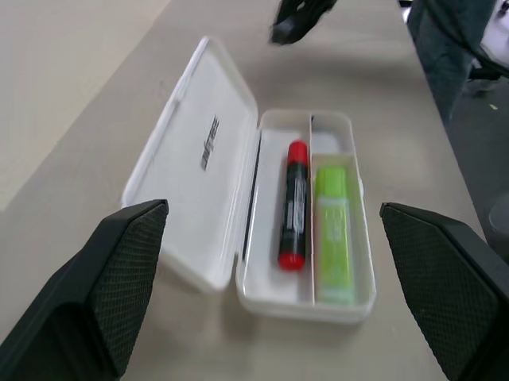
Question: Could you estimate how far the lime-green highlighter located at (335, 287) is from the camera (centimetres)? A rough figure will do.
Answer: About 20 centimetres from the camera.

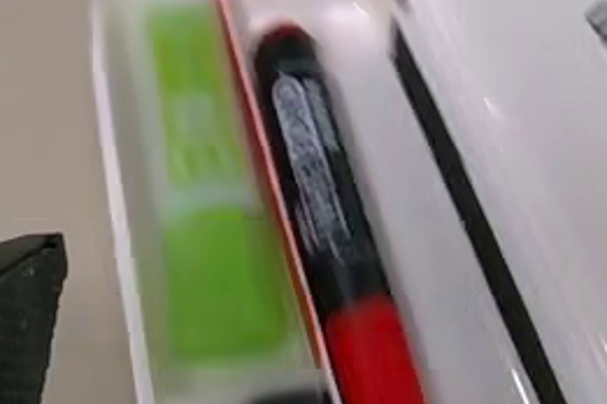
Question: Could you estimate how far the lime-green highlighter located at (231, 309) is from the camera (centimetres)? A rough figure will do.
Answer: About 21 centimetres from the camera.

